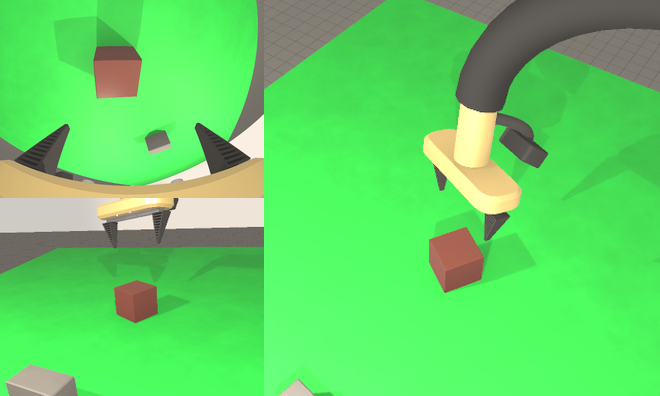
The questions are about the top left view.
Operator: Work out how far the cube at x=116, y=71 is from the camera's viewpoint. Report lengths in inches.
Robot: 5.8 in
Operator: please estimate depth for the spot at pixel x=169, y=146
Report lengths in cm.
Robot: 34.4 cm
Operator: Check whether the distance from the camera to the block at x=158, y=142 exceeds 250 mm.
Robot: yes
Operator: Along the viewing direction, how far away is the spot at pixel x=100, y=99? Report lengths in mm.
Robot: 243 mm
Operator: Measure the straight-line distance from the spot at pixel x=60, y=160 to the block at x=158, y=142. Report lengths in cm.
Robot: 38.4 cm
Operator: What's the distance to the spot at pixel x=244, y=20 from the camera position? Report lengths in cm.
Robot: 16.2 cm
